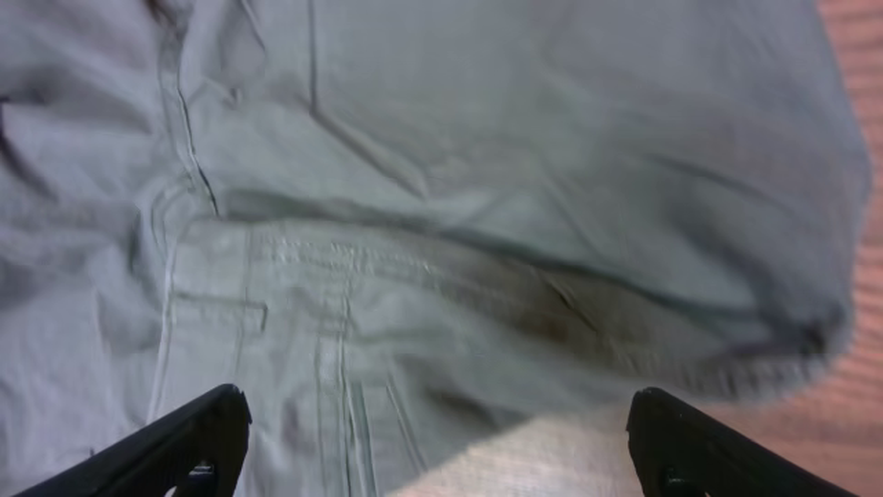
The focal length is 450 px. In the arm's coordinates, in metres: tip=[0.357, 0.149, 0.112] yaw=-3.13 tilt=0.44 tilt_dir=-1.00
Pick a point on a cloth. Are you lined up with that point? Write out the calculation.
Cloth: at (451, 216)
Spot straight below the gripper: (501, 307)
Offset right in the image ≈ -0.023 m
Offset up in the image ≈ 0.043 m
Image right, in the arm's axes = (cos(yaw), sin(yaw)) = (cos(-3.13), sin(-3.13)) = (-1.000, -0.012)
Image up, in the arm's axes = (-sin(yaw), cos(yaw)) = (0.012, -1.000)
Move = offset right * image right + offset up * image up = -0.023 * (-1.000, -0.012) + 0.043 * (0.012, -1.000) = (0.024, -0.043) m
Goal = tip + move = (0.357, 0.149) + (0.024, -0.043) = (0.381, 0.106) m
Distance to move = sqrt(0.024^2 + (-0.043)^2) = 0.049 m
Lined up (within 0.02 m)? 0.049 >= 0.02, so no
